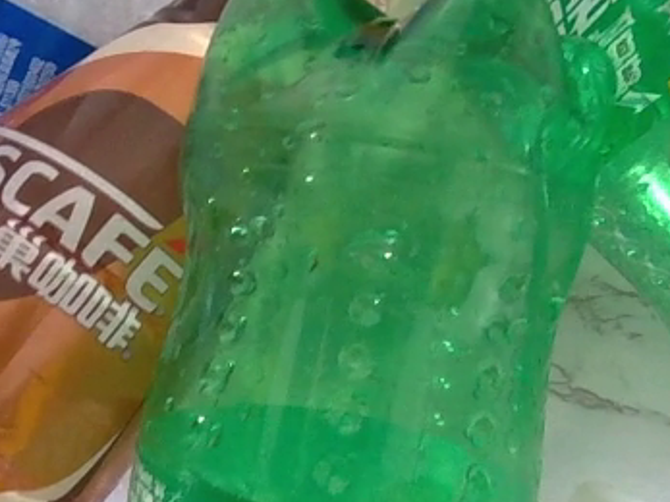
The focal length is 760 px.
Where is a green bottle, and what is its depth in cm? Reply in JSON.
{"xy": [389, 178], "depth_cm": 9.0}
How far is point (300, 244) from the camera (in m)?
0.10
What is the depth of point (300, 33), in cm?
9.3
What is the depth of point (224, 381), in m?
0.10
